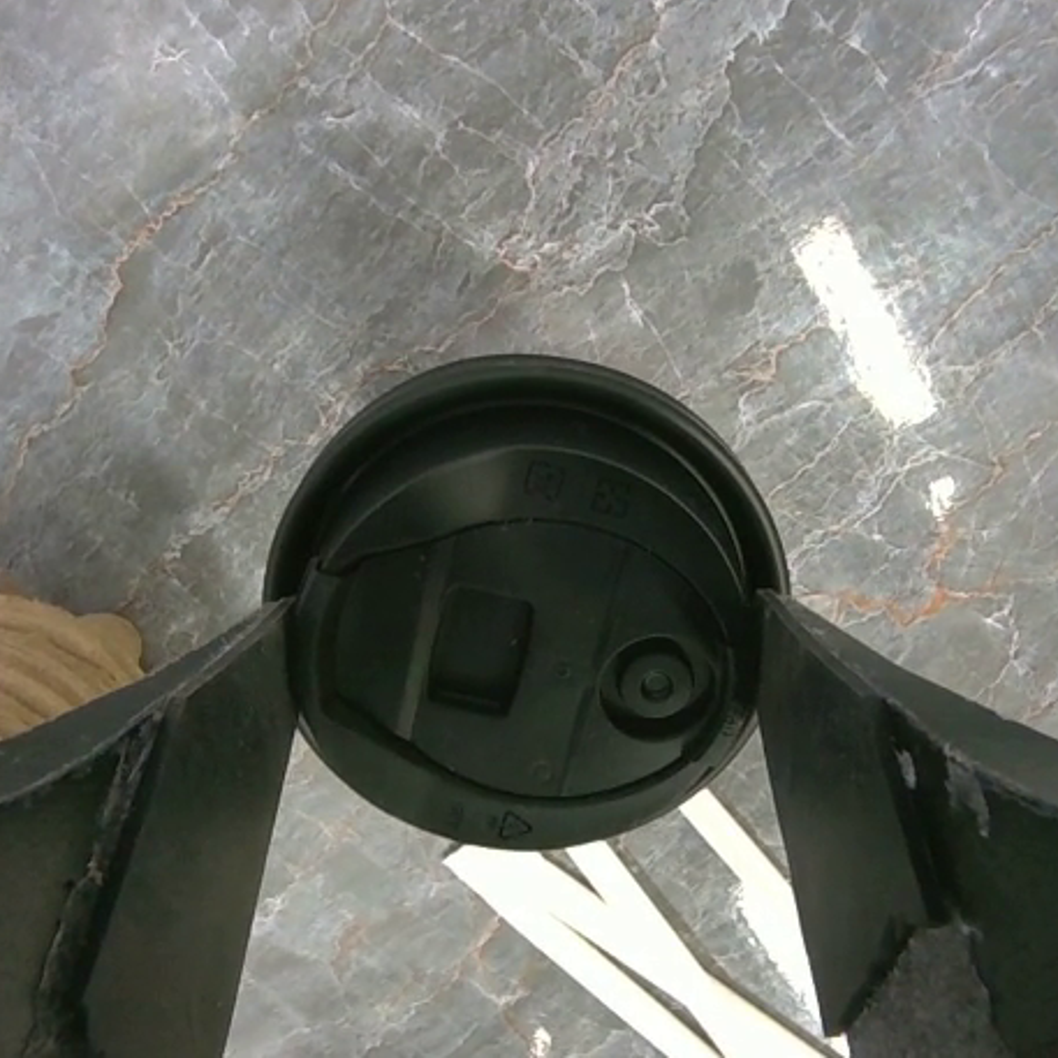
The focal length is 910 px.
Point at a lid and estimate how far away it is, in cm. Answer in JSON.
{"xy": [519, 607], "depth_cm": 14.0}
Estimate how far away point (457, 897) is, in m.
0.282
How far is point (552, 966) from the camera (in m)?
0.290
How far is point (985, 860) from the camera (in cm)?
7.3
